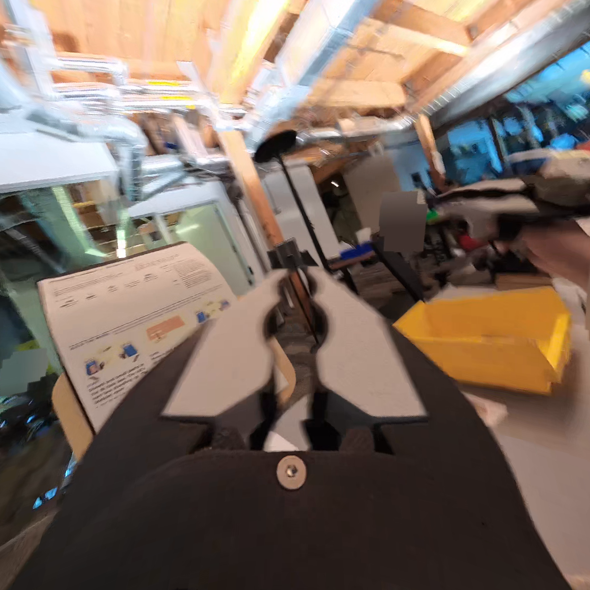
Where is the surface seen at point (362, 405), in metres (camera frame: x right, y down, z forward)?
(0.017, 0.028, 0.066)

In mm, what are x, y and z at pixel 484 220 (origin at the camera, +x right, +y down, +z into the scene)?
(236, -93, 315)

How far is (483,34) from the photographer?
14.146 ft

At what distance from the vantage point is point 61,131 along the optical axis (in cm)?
211.2

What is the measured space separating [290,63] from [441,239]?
10.328ft

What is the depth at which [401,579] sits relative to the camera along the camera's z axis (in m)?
0.038

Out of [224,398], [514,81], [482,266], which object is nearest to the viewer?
[224,398]

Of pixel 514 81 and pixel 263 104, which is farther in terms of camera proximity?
pixel 514 81

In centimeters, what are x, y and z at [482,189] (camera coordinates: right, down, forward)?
(24.7, -13.9, 33.5)

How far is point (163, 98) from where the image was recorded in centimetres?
242.0

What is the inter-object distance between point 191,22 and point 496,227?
349.1 cm

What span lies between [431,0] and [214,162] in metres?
3.688

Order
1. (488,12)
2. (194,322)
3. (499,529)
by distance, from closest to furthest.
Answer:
1. (499,529)
2. (194,322)
3. (488,12)

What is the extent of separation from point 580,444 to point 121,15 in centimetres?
363.7

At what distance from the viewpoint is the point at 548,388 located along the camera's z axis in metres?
0.404

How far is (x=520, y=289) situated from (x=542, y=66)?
6.244 meters

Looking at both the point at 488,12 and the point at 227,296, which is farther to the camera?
the point at 488,12

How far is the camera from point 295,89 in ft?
8.662

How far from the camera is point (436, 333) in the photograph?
2.355 feet

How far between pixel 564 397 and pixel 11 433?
643.2 cm

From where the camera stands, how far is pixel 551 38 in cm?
396.0

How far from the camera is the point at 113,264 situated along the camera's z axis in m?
0.520
